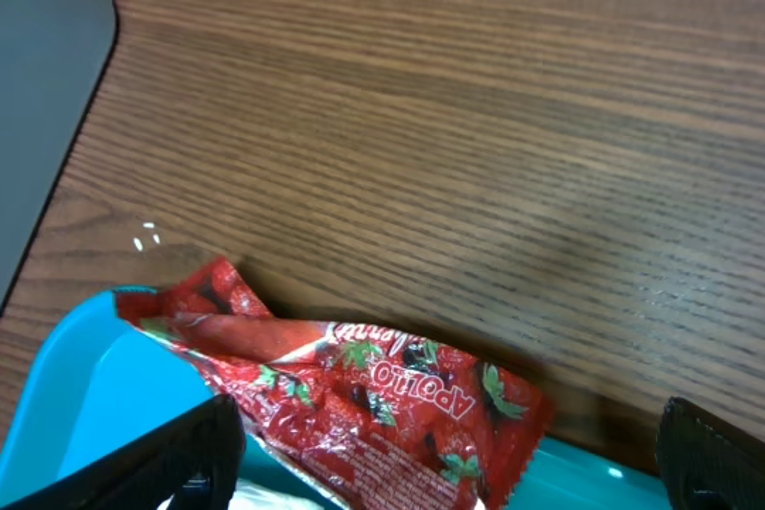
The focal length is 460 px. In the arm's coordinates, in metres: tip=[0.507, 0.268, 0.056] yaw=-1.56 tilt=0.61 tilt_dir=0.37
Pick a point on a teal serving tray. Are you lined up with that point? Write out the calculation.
Teal serving tray: at (109, 387)
Where the gripper would land, going straight down: (479, 392)
Offset right in the picture ≈ -0.160 m
Offset up in the picture ≈ -0.009 m
Picture right, in the arm's axes = (cos(yaw), sin(yaw)) = (cos(-1.56), sin(-1.56)) = (0.011, -1.000)
Picture up, in the arm's axes = (-sin(yaw), cos(yaw)) = (1.000, 0.011)
Move = offset right * picture right + offset up * picture up = -0.160 * (0.011, -1.000) + (-0.009) * (1.000, 0.011) = (-0.011, 0.160) m
Target = tip + move = (0.507, 0.268) + (-0.011, 0.160) = (0.496, 0.428) m
Length of the move = sqrt((-0.011)^2 + 0.160^2) = 0.160 m
Lined up (within 0.02 m)? 0.160 >= 0.02, so no
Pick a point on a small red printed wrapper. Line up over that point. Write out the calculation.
Small red printed wrapper: at (400, 422)
Where the gripper would land, going straight down: (479, 392)
Offset right in the picture ≈ -0.024 m
Offset up in the picture ≈ -0.010 m
Picture right, in the arm's axes = (cos(yaw), sin(yaw)) = (cos(-1.56), sin(-1.56)) = (0.011, -1.000)
Picture up, in the arm's axes = (-sin(yaw), cos(yaw)) = (1.000, 0.011)
Move = offset right * picture right + offset up * picture up = -0.024 * (0.011, -1.000) + (-0.010) * (1.000, 0.011) = (-0.010, 0.024) m
Target = tip + move = (0.507, 0.268) + (-0.010, 0.024) = (0.497, 0.292) m
Length of the move = sqrt((-0.010)^2 + 0.024^2) = 0.026 m
Lined up to begin with (within 0.02 m)? 0.026 >= 0.02, so no
